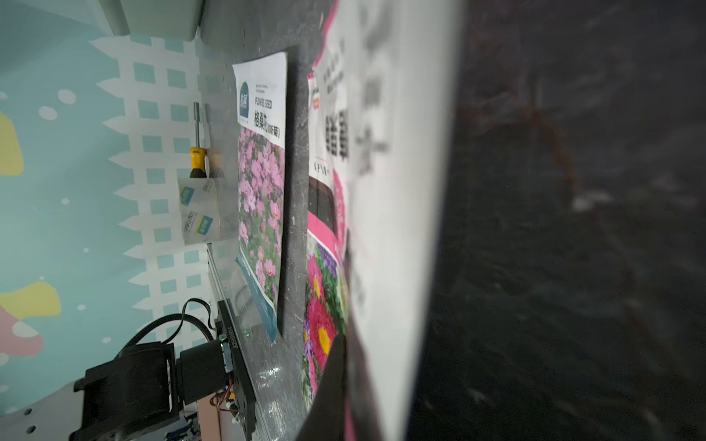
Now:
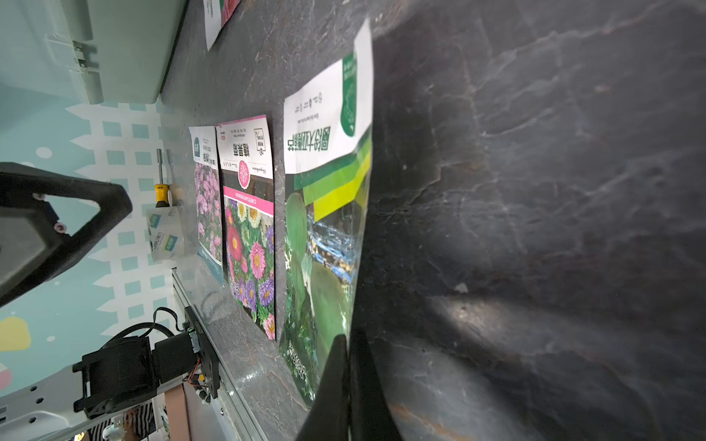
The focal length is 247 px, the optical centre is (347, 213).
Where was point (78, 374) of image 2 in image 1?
[80, 394]
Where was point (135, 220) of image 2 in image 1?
[169, 186]
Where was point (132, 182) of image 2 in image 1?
[166, 141]
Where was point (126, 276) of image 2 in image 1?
[158, 248]
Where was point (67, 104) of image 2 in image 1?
[92, 36]
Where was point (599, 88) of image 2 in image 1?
out of view
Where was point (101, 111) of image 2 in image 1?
[132, 48]
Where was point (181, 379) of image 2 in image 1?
[209, 401]
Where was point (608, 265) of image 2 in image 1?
out of view
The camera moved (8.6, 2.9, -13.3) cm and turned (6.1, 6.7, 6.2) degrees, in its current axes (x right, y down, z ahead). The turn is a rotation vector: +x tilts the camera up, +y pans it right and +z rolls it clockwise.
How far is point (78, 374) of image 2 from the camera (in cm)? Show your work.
Same point in image 1: (80, 394)
Lens distortion: small, but non-square pixels can throw off triangulation
Estimated depth ≈ 33.3 cm
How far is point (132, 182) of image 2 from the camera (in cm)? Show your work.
Same point in image 1: (166, 141)
Lens distortion: small
Corrected for the turn = (166, 141) rotated by (-6.1, -6.7, -6.2) degrees = (116, 186)
Parallax in x = 116 − 132 = -16 px
Pixels from centre = 116 − 347 = -231 px
Depth = (focal length × move right − pixels from centre × move ahead) / parallax = (247 × 8.6 − (-231) × (-13.3)) / (-16) = (2124.2 − 3072.3) / (-16) = -948.1 / (-16) = 59.3 cm
